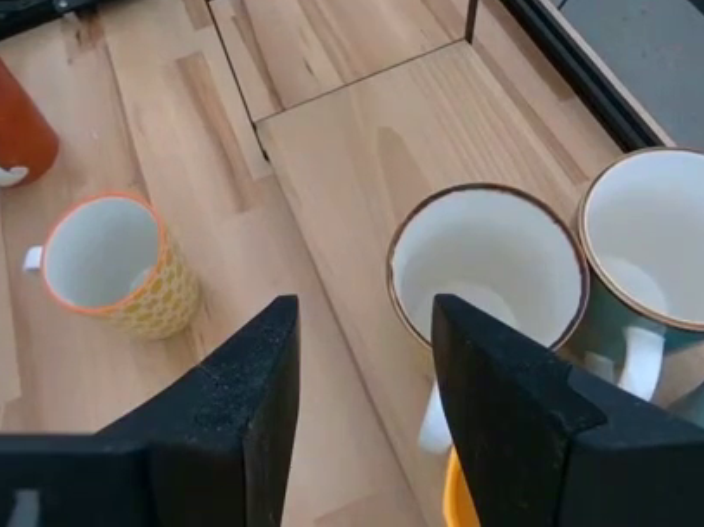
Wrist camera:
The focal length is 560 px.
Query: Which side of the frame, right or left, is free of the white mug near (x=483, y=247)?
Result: left
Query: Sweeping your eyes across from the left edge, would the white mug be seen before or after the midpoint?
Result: after
